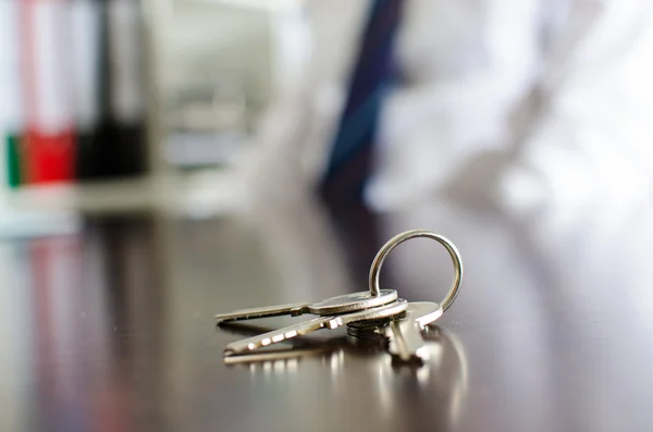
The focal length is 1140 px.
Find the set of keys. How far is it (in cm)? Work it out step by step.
Location: (361, 310)
Opposite edges: (226, 347), (457, 291)
Span in pixels = √((457 - 226)² + (347 - 291)²) = 238 px
Physical span ≈ 6.2 cm
Depth = focal length × physical span / span in pixels = 1140 × 6.2 / 238 = 29.7 cm
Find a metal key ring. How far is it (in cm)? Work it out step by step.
Location: (415, 235)
Opposite edges: (376, 256), (461, 268)
Span in pixels = √((461 - 376)² + (268 - 256)²) = 86 px
Physical span ≈ 2.5 cm
Depth = focal length × physical span / span in pixels = 1140 × 2.5 / 86 = 33.1 cm
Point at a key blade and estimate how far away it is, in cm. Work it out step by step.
Location: (275, 336)
Opposite edges: (224, 352), (330, 319)
Span in pixels = √((330 - 224)² + (352 - 319)²) = 111 px
Physical span ≈ 2.8 cm
Depth = focal length × physical span / span in pixels = 1140 × 2.8 / 111 = 28.8 cm
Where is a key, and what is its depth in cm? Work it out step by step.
Location: (316, 326)
Opposite edges: (224, 350), (407, 303)
Span in pixels = √((407 - 224)² + (350 - 303)²) = 189 px
Physical span ≈ 4.9 cm
Depth = focal length × physical span / span in pixels = 1140 × 4.9 / 189 = 29.6 cm
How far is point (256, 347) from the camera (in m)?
0.285
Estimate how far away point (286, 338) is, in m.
0.293
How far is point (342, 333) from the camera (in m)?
0.303
